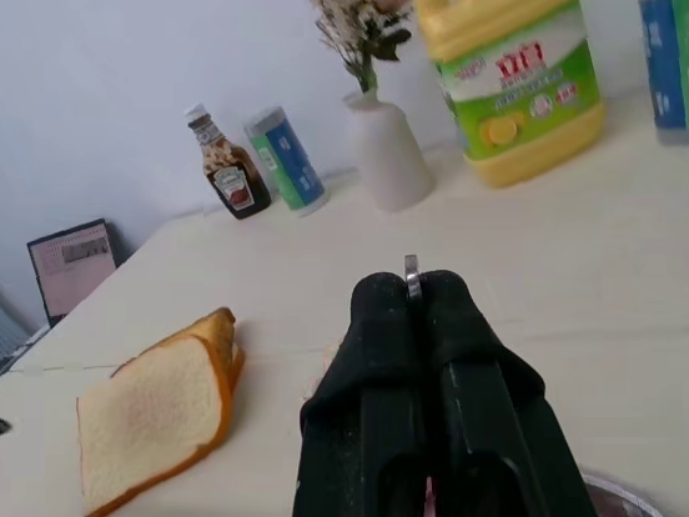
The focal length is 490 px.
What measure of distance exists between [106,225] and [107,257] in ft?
0.236

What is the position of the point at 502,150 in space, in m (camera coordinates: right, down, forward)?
(0.157, -0.107, 0.484)

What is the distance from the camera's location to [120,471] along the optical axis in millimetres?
393

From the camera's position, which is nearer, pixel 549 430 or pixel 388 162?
pixel 549 430

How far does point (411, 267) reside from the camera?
10.1 centimetres

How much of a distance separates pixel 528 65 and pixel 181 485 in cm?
46.5

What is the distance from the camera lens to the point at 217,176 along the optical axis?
776 millimetres

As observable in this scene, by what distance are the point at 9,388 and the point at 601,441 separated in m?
0.735

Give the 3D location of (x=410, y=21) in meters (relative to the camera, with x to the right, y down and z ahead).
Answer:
(0.075, -0.269, 0.555)

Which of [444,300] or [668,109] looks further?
[668,109]

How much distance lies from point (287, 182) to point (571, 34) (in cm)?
38.1

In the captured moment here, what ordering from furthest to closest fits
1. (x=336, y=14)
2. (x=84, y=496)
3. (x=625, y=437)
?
(x=336, y=14) → (x=84, y=496) → (x=625, y=437)

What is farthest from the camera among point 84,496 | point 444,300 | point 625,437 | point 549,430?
point 84,496

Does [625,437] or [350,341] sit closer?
[350,341]

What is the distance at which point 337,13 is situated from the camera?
0.484 meters

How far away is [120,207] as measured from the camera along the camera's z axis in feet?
3.380

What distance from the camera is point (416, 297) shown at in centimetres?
8.9

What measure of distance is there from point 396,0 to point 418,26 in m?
0.044

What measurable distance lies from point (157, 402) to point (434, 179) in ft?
1.299

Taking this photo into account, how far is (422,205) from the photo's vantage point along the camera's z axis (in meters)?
0.566

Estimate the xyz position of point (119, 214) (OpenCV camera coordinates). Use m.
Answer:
(-0.474, -0.093, 1.044)

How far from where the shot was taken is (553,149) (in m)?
0.484

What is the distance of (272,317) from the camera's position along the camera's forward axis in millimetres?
513
